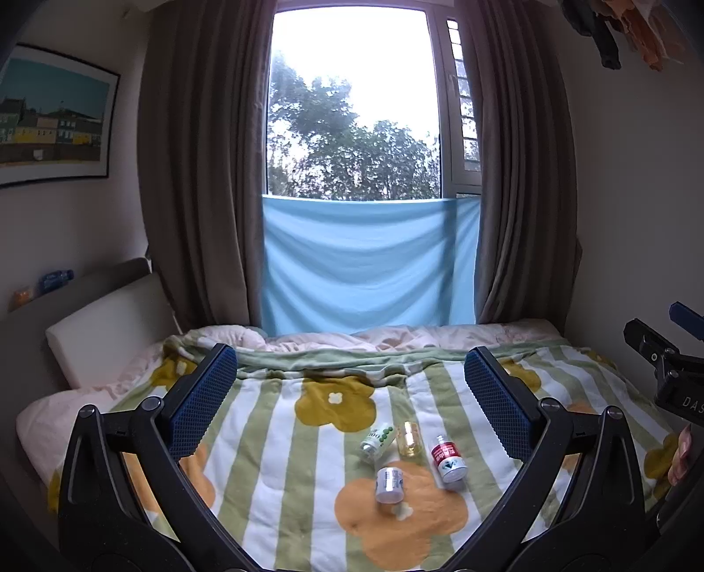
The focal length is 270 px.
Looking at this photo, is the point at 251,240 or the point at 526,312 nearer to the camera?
the point at 251,240

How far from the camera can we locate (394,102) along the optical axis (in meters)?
1.14

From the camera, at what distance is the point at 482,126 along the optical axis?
0.99 meters

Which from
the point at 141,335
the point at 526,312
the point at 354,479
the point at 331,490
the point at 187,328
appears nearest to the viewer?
the point at 331,490

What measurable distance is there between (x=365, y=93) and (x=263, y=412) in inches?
54.90

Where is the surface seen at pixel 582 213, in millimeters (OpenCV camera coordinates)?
(1121, -276, 951)

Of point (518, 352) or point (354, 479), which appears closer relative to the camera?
point (354, 479)

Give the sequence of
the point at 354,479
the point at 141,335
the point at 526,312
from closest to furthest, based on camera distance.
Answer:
the point at 354,479 < the point at 141,335 < the point at 526,312

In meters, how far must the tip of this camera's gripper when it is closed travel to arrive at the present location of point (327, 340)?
0.93

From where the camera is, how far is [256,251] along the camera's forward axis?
111.2 centimetres

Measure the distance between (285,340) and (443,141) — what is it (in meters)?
1.16

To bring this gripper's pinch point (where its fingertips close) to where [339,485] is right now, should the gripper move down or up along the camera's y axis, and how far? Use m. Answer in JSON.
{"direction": "down", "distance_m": 0.457}

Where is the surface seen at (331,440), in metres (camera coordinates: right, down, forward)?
(-0.056, 0.448, 0.610)

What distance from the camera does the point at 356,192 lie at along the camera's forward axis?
124.8 cm

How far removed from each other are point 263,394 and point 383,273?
30.65 inches

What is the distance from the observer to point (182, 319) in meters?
1.09

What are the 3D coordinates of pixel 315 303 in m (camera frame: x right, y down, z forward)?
(-0.186, 0.163, 1.310)

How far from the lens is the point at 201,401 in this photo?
0.08m

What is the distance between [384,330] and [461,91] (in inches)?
49.18

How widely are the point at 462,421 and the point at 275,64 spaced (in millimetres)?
1696

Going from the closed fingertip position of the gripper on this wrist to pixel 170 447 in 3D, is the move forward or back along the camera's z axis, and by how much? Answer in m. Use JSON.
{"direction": "back", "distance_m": 0.075}

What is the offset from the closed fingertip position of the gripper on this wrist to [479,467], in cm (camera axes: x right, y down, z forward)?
(30.8, 44.9, 34.5)

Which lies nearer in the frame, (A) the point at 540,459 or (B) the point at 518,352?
(A) the point at 540,459

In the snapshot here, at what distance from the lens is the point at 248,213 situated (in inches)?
40.71

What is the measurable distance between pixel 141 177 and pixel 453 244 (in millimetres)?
1541

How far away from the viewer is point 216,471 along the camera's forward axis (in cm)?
45.4

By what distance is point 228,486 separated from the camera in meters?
0.42
